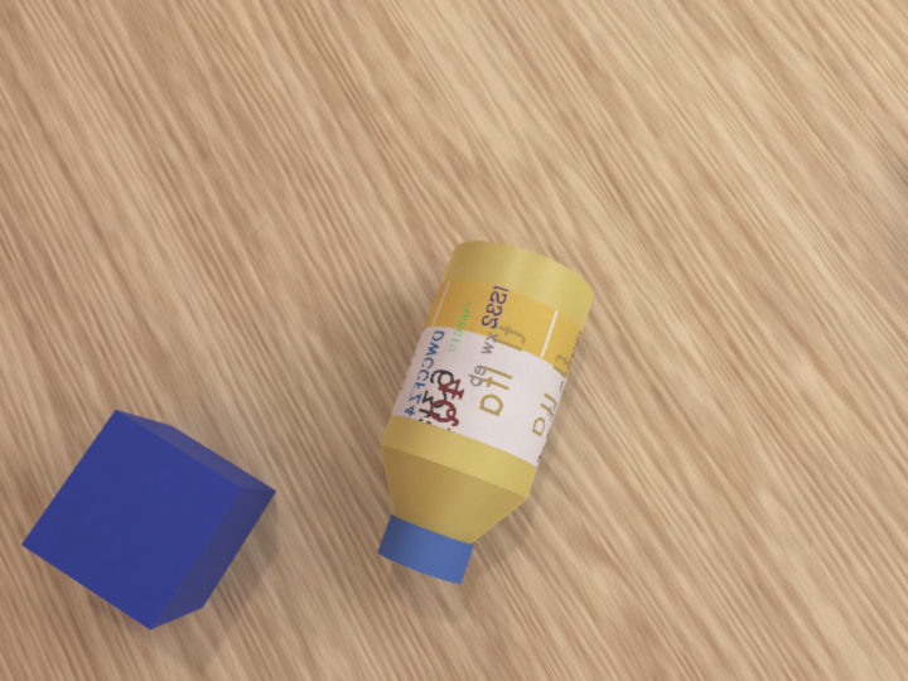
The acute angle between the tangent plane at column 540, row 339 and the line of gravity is 62 degrees.
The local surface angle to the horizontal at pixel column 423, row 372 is 50 degrees.
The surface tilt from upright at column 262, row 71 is 90 degrees.
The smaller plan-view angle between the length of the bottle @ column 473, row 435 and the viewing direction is 17 degrees.
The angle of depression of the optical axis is 77 degrees.
